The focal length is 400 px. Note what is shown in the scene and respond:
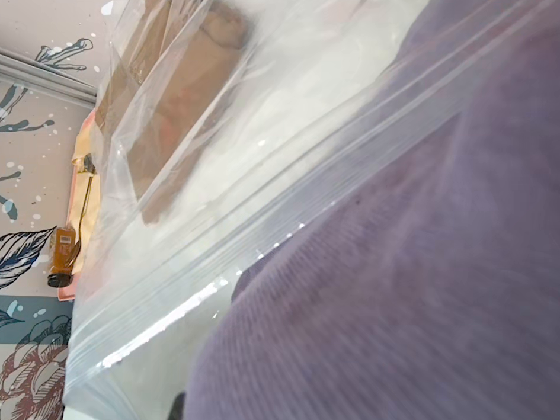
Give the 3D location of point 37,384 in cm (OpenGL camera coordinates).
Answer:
(-47.2, -31.7, -72.3)

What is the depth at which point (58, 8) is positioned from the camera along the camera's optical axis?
0.699 metres

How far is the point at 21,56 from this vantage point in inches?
31.04

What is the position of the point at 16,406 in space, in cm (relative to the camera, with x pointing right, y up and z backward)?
(-49.4, -34.3, -69.2)

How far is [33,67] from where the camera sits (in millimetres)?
810

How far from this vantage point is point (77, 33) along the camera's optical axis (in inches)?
29.89

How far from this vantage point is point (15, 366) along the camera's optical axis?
27.65 inches

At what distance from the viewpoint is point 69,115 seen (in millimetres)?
882

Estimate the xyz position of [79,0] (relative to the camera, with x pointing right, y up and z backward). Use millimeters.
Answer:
(-387, 379, -693)

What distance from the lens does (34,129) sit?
2.683 feet

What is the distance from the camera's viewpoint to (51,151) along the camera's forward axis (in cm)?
83.6

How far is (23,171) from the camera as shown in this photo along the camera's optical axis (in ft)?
2.568

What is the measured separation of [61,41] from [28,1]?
0.352ft
